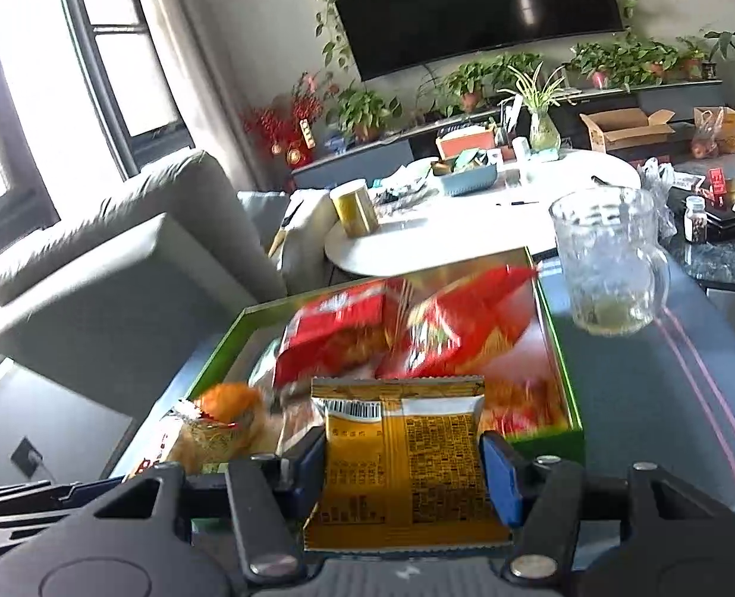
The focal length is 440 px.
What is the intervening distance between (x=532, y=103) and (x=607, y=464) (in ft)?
3.655

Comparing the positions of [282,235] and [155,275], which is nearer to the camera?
[155,275]

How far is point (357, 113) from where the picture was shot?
2.224 meters

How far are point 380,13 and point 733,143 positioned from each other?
208.6 cm

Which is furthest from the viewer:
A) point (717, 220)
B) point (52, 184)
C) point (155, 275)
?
point (52, 184)

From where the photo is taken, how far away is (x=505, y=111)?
47.34 inches

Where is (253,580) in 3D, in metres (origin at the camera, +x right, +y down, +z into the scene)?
(-0.017, 0.040, 0.052)

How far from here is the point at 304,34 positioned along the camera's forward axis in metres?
2.176

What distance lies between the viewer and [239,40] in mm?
2210

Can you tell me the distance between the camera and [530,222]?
76.9 centimetres

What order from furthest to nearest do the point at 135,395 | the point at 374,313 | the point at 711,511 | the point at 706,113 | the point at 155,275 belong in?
the point at 706,113 > the point at 135,395 > the point at 155,275 > the point at 374,313 > the point at 711,511

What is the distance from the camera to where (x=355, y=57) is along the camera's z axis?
7.291ft

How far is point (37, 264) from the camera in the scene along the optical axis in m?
0.627

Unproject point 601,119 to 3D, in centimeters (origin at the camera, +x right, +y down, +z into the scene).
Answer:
(117.4, -94.9, 191.3)

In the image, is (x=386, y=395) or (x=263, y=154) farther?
(x=263, y=154)

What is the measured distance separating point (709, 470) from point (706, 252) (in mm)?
651

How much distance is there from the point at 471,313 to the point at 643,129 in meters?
2.119

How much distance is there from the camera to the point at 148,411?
0.923m

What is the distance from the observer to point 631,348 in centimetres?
28.6

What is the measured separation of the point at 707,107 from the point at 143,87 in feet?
9.971

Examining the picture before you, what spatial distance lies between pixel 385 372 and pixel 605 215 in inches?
7.50

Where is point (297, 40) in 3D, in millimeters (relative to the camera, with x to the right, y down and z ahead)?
(-425, -1471, 2193)

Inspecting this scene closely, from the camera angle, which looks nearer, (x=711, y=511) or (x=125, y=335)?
(x=711, y=511)
